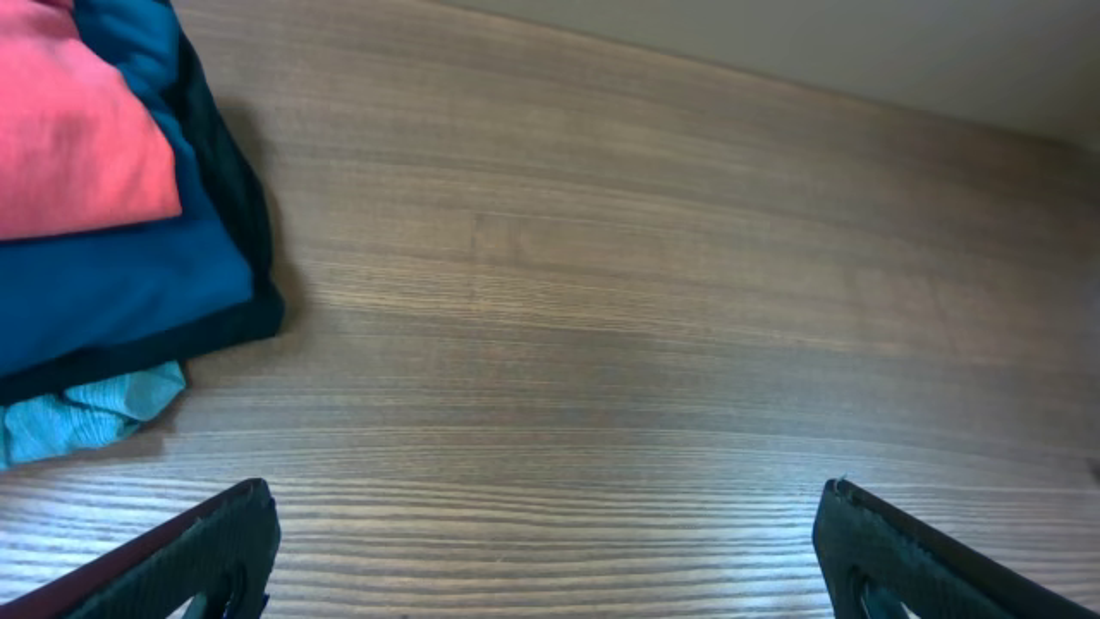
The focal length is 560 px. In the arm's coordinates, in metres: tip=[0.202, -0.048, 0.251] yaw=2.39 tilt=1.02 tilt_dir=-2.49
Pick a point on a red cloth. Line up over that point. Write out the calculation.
Red cloth: at (86, 152)
Where the gripper would land: (424, 602)
Gap right in the picture ≈ -0.176 m
Gap up in the picture ≈ 0.160 m
Picture right, in the arm's axes = (cos(yaw), sin(yaw)) = (cos(2.39), sin(2.39)) = (-0.731, 0.683)
Picture up, in the arm's axes = (-sin(yaw), cos(yaw)) = (-0.683, -0.731)
Move = gap right * picture right + gap up * picture up = -0.176 * (-0.731, 0.683) + 0.160 * (-0.683, -0.731) = (0.019, -0.237) m
Target = tip + move = (0.202, -0.048) + (0.019, -0.237) = (0.221, -0.285) m
Length of the move = sqrt(0.019^2 + (-0.237)^2) = 0.238 m
Lined up already (within 0.02 m)? 0.238 >= 0.02, so no
